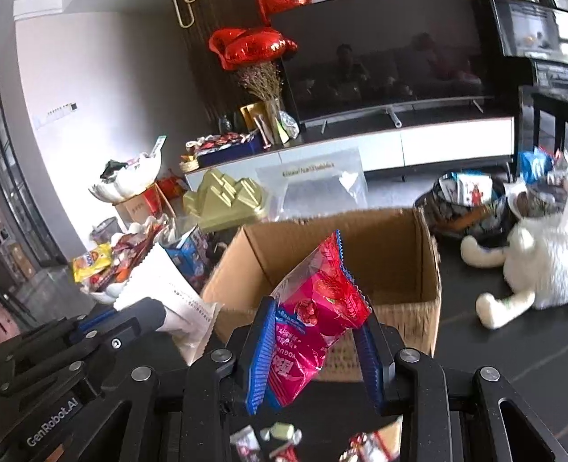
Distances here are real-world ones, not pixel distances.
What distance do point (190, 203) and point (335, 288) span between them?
521 mm

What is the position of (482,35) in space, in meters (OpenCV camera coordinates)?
(1.093, -1.141, 0.956)

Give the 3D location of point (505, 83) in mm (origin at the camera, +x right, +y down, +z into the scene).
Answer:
(1176, -818, 961)

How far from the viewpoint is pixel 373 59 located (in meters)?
1.258

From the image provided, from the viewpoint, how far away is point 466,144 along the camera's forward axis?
112.2 cm

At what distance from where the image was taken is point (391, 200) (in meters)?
1.356

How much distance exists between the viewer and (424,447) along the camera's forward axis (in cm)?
4.0

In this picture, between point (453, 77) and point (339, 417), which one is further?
point (453, 77)

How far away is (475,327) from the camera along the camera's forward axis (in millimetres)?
280

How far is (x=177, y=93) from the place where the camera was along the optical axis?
3067 mm

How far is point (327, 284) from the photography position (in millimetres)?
110

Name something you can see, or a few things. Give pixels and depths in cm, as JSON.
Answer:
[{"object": "open cardboard box", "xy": [404, 244], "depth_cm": 31.9}, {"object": "dark table", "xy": [533, 360], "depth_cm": 19.9}, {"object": "red snack packet", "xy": [315, 324], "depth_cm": 10.6}]

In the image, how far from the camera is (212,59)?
152.3cm

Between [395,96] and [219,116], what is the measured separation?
1160 mm

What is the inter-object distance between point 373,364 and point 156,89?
347.7 centimetres

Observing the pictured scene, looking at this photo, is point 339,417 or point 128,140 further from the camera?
point 128,140

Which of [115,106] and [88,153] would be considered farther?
[115,106]

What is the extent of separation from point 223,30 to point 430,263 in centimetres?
168.9
